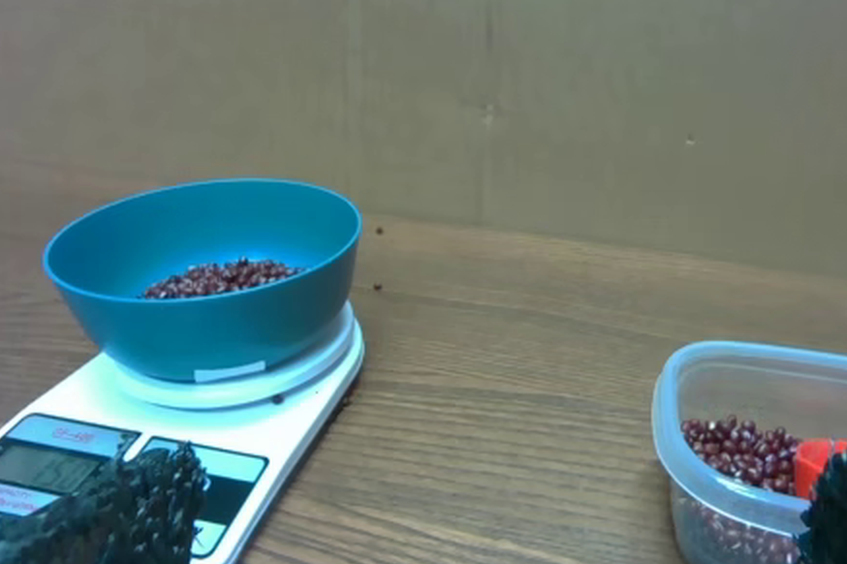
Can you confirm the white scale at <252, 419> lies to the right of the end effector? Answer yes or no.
No
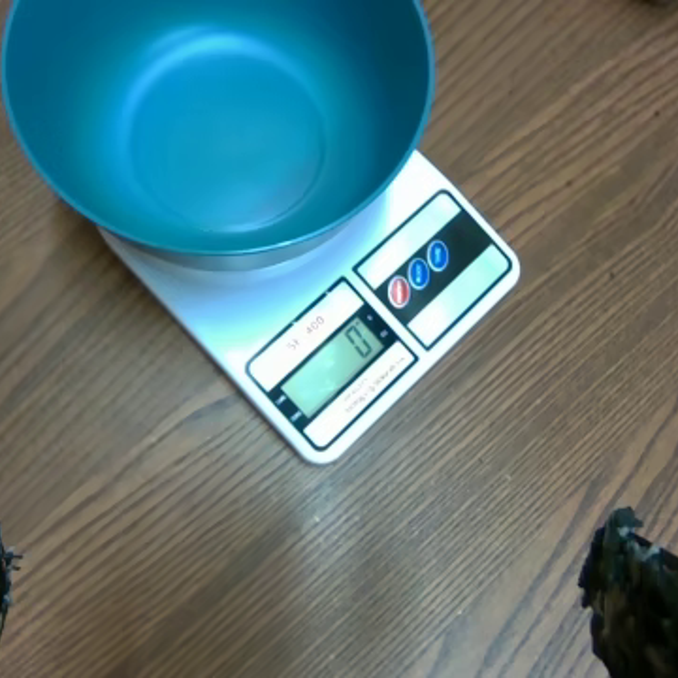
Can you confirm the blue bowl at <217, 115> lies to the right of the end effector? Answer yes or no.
No
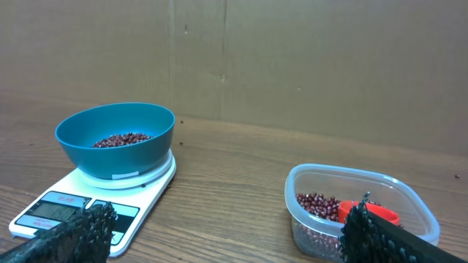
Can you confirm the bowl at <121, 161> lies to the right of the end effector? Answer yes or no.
No
